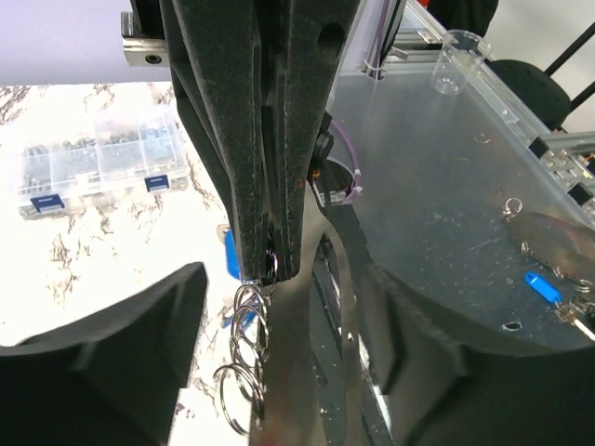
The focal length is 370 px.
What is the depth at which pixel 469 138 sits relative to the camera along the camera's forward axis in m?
0.644

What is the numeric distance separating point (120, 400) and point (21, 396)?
0.028m

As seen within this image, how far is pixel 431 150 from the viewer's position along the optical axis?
0.610 m

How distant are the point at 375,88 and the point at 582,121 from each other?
132.8 centimetres

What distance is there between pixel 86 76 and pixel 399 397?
2.265 feet

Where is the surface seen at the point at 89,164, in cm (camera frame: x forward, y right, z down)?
(43.6, -25.4, -7.5)

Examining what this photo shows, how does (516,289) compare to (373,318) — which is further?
(516,289)

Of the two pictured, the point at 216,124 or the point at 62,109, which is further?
the point at 62,109

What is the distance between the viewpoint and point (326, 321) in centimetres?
40.6

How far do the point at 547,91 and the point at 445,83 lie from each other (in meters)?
0.671

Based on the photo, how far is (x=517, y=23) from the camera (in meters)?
1.867

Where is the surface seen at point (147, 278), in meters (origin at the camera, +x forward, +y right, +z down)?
(0.403, -0.170, 0.056)

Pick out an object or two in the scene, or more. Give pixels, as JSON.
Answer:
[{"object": "blue key", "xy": [231, 254]}, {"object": "clear parts box", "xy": [98, 153]}]

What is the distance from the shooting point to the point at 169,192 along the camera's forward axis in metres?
0.478

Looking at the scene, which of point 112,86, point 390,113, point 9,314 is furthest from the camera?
point 390,113

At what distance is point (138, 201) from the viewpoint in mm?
461

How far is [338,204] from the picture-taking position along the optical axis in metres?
0.506

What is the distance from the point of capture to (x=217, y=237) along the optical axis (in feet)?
1.469
